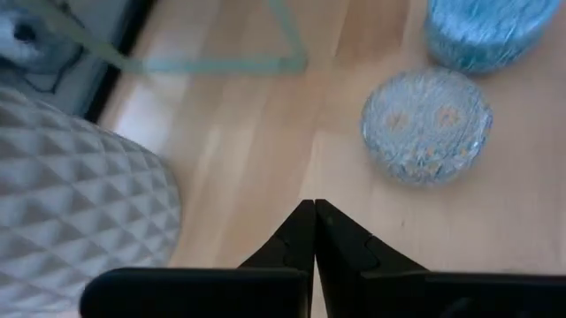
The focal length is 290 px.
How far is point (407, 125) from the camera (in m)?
0.146
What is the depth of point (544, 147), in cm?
15.3
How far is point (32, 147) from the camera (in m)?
0.134
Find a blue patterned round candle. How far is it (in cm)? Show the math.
Location: (427, 117)
Edges: (376, 159), (479, 89)
Apparent size = √((479 − 376)² + (159 − 89)²) = 125 px
Physical size ≈ 6.0 cm
Depth = focal length × physical size / apparent size = 290 × 6.0 / 125 = 13.9 cm
